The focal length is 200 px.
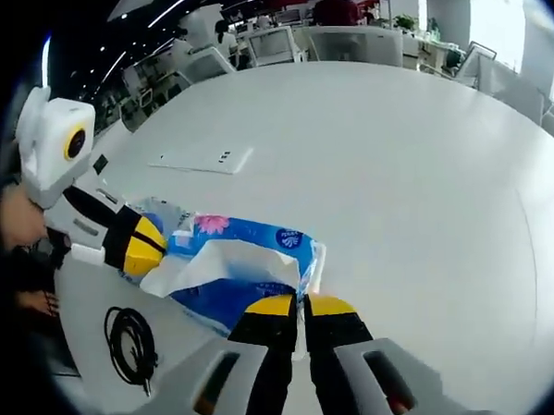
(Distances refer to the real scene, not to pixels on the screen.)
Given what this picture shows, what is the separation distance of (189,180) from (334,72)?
52.3cm

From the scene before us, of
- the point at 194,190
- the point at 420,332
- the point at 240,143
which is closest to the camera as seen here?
the point at 420,332

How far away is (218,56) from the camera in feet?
2.120

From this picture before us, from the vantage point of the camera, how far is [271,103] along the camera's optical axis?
41.3cm

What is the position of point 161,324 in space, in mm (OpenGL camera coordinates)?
(-146, -143, -177)

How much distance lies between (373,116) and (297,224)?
25.6cm

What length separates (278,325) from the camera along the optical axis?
75 millimetres

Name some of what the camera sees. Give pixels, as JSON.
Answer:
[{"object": "loose white tissue sheet", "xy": [218, 264]}]

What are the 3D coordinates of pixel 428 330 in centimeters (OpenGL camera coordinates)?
(13.5, -11.4, -11.1)

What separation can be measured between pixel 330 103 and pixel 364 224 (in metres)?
0.290

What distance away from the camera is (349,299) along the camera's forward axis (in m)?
0.154

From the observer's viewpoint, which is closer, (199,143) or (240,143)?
(240,143)

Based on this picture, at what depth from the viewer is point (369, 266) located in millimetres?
166

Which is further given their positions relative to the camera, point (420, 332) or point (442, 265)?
point (442, 265)

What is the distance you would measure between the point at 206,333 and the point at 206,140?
0.360m

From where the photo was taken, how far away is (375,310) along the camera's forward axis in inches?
5.56

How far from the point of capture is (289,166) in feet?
0.887

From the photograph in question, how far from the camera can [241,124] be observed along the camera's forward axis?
0.385 m
